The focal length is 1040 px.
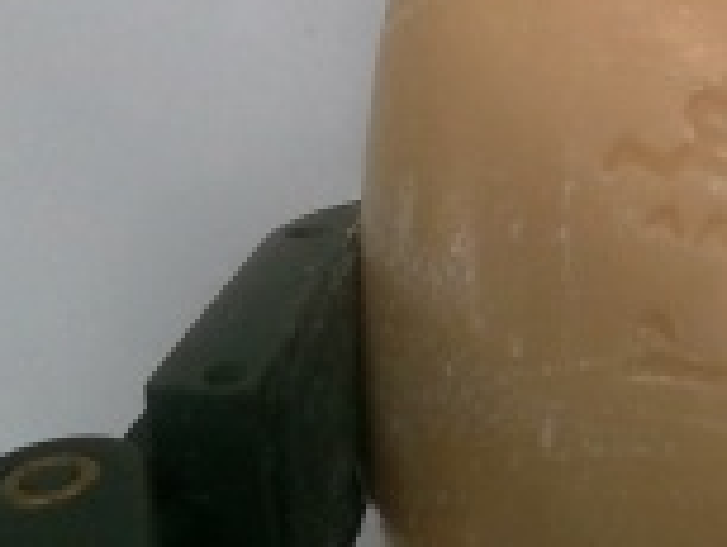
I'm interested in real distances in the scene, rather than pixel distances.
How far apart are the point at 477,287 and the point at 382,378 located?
13 millimetres

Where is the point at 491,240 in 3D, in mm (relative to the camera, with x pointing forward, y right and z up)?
(76, 10, 2)

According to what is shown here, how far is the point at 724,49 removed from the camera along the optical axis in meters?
0.07

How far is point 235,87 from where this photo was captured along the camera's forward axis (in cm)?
13.7

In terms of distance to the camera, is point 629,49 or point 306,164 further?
point 306,164

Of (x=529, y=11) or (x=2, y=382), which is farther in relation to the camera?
(x=2, y=382)

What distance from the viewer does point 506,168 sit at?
75 mm

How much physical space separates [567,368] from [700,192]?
0.052ft

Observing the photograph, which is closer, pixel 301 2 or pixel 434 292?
pixel 434 292

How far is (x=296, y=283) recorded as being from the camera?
8.4 centimetres

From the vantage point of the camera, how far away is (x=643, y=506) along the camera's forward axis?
0.07m

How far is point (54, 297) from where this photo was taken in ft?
0.46

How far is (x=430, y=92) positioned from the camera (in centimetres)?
7.9

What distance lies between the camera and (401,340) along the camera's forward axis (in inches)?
3.27

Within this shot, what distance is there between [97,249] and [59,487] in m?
0.07

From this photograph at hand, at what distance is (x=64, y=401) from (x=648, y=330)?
0.09 meters

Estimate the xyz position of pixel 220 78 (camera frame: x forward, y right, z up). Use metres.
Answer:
(0.137, -0.017, 0.025)

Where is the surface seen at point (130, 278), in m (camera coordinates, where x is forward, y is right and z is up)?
(0.139, -0.028, 0.000)

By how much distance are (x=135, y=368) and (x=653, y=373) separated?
0.268ft

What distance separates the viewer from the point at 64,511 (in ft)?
0.23
